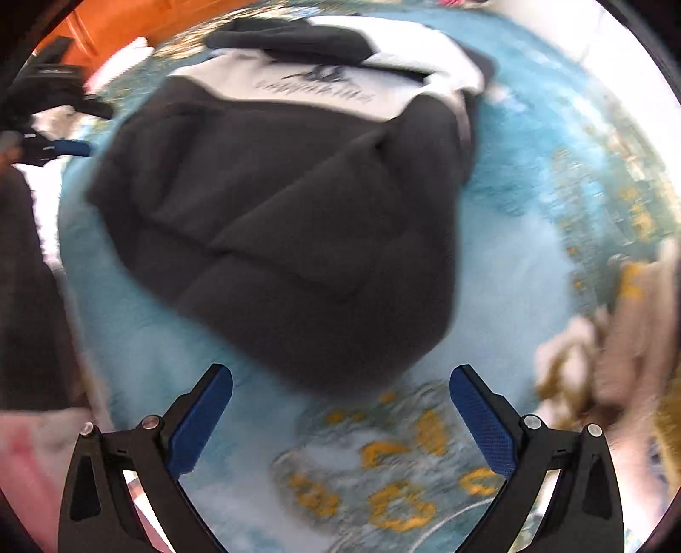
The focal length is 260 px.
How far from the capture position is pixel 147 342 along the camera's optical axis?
140 millimetres

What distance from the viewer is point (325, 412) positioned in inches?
4.95

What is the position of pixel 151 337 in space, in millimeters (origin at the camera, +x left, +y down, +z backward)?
(126, 31, -140)

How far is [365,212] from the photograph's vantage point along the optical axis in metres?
0.132

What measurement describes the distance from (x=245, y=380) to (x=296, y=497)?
0.244 ft

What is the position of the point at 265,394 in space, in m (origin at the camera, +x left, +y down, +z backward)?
(0.040, 0.055, -0.129)

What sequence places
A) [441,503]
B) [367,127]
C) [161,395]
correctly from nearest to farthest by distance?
[441,503], [161,395], [367,127]

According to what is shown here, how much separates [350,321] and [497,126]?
0.257 m

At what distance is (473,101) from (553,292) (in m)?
0.182

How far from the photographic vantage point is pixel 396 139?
0.138m

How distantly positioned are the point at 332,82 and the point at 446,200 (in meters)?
0.192

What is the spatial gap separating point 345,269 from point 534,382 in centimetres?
13.7

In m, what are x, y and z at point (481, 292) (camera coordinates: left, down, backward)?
(-0.086, 0.000, -0.142)

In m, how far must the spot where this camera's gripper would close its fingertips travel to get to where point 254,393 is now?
0.051

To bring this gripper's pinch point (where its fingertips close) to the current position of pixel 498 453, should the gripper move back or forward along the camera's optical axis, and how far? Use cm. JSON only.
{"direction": "back", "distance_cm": 7.0}

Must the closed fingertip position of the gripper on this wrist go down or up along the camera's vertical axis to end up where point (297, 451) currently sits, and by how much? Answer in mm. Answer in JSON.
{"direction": "down", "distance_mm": 49}

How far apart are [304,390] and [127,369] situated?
13.3 centimetres

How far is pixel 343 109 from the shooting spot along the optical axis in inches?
7.09

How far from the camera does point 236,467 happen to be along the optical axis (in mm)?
118

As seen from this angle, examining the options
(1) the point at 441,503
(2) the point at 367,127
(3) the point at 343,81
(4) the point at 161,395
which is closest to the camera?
(1) the point at 441,503

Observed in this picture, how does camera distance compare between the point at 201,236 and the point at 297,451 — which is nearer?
the point at 297,451

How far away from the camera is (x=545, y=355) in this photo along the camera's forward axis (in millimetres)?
127

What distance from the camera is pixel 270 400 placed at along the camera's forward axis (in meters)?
0.129

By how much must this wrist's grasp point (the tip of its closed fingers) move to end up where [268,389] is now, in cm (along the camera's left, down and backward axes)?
(3.9, 1.6, -0.1)

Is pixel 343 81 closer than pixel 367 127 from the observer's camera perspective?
No

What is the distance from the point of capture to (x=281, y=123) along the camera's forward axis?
0.165m

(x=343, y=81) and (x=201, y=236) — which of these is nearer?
(x=201, y=236)
